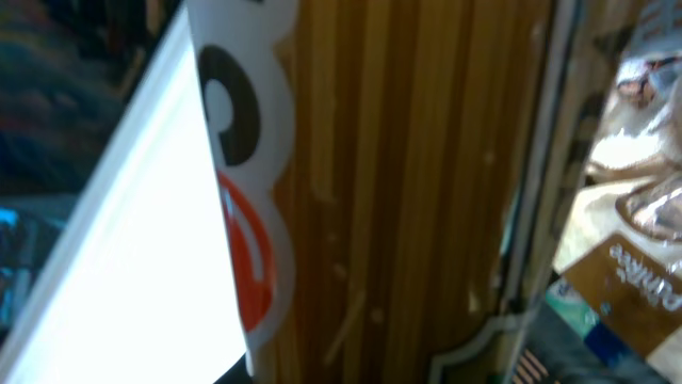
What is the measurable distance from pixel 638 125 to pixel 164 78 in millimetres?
458

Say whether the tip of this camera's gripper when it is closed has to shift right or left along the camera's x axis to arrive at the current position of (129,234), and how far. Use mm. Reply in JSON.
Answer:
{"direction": "left", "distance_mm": 253}

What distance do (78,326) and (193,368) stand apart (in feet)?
0.736

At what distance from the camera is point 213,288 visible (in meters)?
0.519

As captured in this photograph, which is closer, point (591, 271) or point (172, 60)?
point (591, 271)

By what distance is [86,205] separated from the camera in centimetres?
38.7

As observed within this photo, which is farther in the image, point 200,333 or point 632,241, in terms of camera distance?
point 200,333

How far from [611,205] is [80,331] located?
62.2 centimetres

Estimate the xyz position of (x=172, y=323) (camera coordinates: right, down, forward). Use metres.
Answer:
(-0.259, 0.198, 0.517)

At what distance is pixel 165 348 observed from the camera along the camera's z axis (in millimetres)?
540

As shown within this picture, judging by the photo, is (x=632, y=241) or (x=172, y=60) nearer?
(x=632, y=241)

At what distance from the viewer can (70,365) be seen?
0.469 metres

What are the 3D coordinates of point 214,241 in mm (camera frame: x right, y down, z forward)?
(-177, 68, 472)

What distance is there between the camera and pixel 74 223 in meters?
0.393

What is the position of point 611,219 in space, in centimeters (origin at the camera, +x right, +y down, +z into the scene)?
(23.4, 2.4, 30.0)

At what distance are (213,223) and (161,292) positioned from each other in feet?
0.424

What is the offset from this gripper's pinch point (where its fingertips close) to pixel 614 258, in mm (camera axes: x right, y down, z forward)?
(221, 20, 183)

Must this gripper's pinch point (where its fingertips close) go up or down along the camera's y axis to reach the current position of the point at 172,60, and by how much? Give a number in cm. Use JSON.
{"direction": "up", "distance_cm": 16.5}

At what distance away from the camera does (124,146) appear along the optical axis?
1.217 feet

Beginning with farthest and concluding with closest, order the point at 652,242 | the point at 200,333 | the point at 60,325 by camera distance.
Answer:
1. the point at 200,333
2. the point at 60,325
3. the point at 652,242

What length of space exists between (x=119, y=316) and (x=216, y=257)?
0.146 m

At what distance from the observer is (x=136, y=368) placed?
1.754 feet

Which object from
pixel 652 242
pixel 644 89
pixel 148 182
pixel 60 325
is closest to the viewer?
pixel 652 242

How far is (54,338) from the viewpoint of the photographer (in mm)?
436

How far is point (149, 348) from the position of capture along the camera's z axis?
20.60 inches

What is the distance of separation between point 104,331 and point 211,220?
21.6 centimetres

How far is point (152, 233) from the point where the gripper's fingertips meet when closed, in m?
0.399
